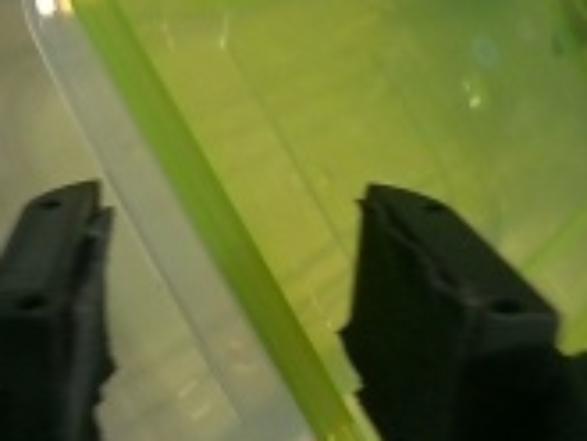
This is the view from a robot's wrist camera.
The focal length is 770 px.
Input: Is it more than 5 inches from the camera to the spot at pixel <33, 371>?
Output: no
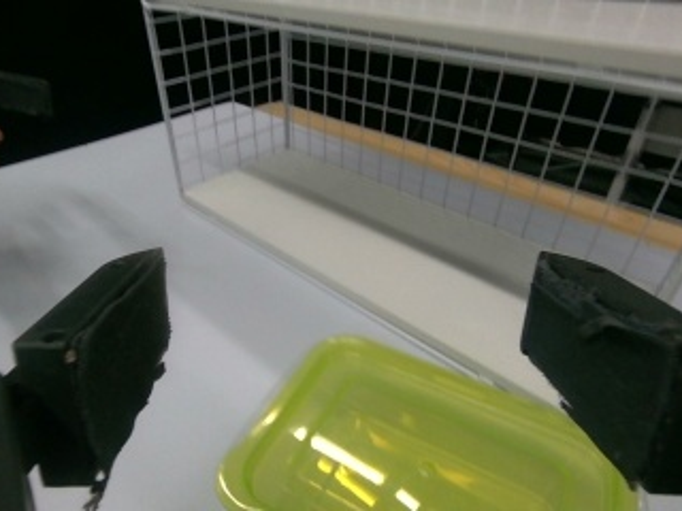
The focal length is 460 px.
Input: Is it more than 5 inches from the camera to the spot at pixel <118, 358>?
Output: no
